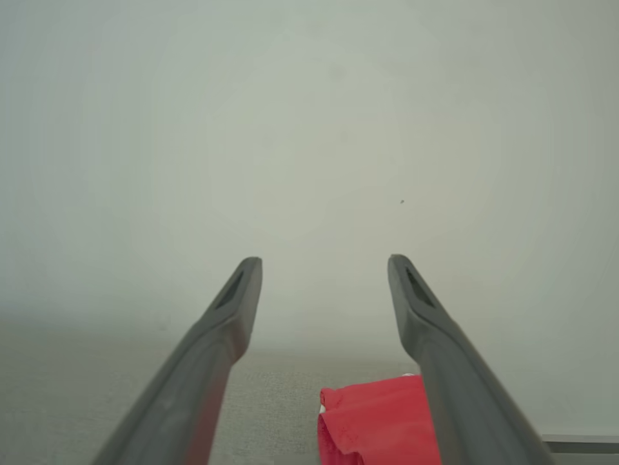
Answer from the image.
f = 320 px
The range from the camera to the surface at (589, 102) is 0.451 metres.
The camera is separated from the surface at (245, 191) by 0.536 metres.
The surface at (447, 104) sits 0.475 metres from the camera.
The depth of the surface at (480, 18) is 0.443 metres.
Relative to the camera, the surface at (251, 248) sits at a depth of 0.559 metres.
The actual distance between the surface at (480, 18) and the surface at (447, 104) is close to 0.119 metres.
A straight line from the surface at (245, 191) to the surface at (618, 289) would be 0.689 metres long.
